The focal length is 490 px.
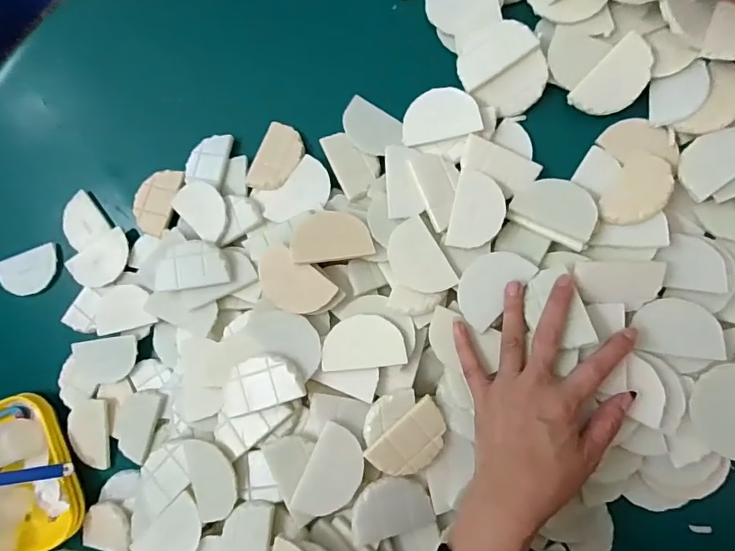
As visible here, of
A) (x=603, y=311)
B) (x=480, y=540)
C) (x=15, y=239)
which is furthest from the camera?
(x=15, y=239)

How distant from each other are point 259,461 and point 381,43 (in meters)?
0.40

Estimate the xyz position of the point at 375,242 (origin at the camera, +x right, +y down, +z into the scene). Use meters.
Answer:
(0.007, -0.028, 0.419)

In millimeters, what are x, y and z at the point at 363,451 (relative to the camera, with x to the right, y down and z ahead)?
(-3, 140, 391)

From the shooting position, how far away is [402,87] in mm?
481

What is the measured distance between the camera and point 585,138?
420mm

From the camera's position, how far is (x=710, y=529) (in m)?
0.39

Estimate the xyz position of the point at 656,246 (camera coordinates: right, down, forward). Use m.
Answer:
(0.227, -0.023, 0.381)

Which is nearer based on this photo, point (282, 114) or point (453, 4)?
point (453, 4)

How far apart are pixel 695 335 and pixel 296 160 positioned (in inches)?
14.23

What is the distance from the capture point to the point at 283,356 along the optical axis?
0.40 metres

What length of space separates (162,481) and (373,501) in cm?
18.0

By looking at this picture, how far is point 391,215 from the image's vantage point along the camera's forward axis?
0.42 metres

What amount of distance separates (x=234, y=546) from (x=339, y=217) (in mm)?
280

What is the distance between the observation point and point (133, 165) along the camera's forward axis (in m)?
0.52

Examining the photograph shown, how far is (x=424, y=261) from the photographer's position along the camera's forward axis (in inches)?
16.02

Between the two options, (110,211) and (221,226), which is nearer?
(221,226)

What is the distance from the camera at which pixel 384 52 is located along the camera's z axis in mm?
476

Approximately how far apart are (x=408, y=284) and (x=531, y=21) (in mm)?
253

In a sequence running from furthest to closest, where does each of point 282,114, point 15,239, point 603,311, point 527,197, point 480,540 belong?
point 15,239, point 282,114, point 527,197, point 603,311, point 480,540

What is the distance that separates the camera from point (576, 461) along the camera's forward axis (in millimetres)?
323

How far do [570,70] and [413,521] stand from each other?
0.40 metres

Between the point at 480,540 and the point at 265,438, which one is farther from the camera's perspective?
the point at 265,438
